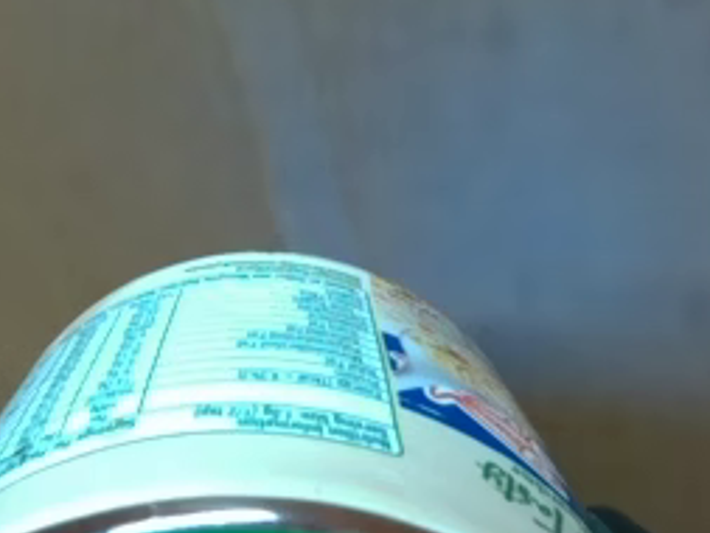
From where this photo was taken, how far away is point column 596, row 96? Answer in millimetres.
140 mm
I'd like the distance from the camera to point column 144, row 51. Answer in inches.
6.5 in
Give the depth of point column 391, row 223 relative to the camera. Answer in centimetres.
16.7 cm
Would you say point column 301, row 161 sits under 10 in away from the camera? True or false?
True
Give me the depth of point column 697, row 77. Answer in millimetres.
133 mm
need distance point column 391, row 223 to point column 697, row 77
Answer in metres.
0.057 m
